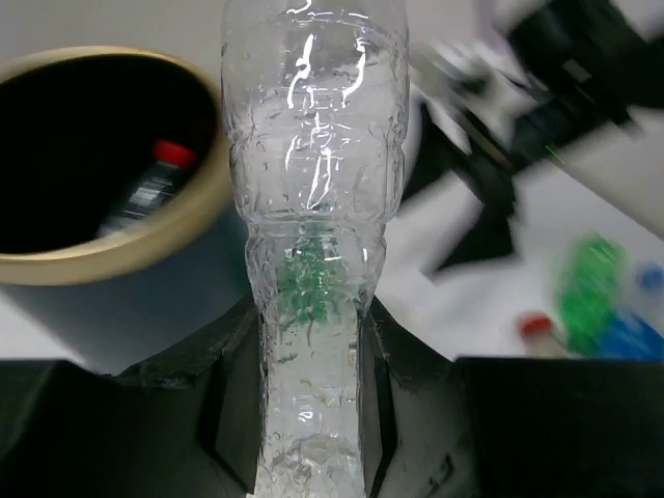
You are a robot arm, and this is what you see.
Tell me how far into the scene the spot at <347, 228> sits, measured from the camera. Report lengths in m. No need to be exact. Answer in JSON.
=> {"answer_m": 0.13}
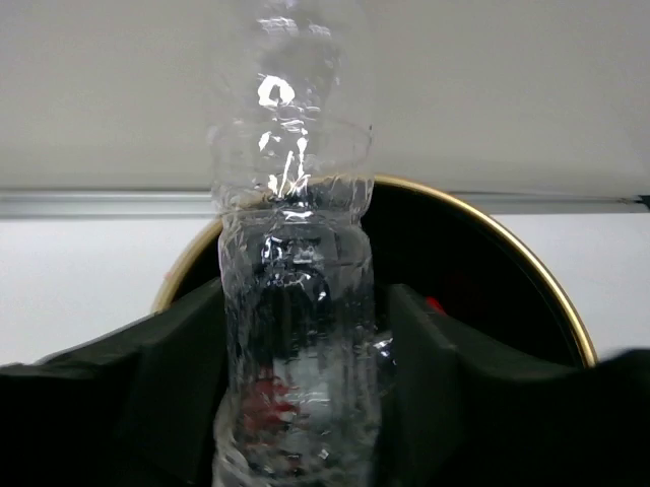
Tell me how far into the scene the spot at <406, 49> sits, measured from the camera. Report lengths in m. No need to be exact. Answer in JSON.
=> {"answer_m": 0.40}
